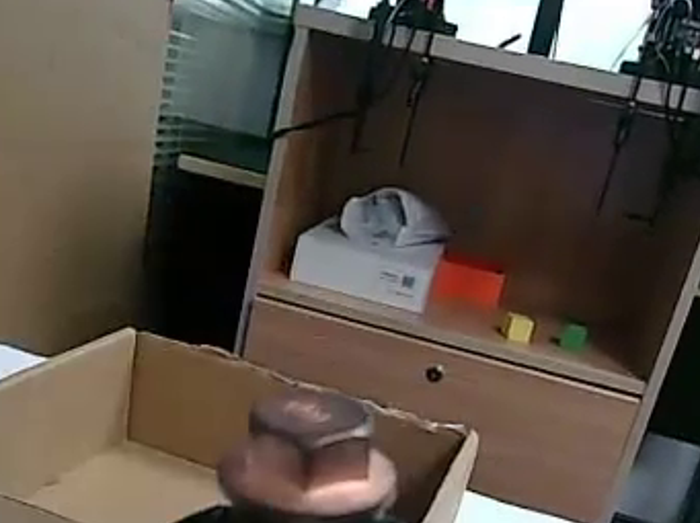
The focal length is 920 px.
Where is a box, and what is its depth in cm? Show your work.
Location: (389, 275)
Edge pixels: (296, 243), (431, 278)
Span in pixels = √((431 − 296)² + (278 − 243)²) = 139 px
True span ≈ 18.7 cm
Distance = focal length × true span / span in pixels = 920 × 18.7 / 139 = 123.8 cm
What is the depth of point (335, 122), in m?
1.30
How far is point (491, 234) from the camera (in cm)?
136.9
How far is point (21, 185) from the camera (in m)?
1.19
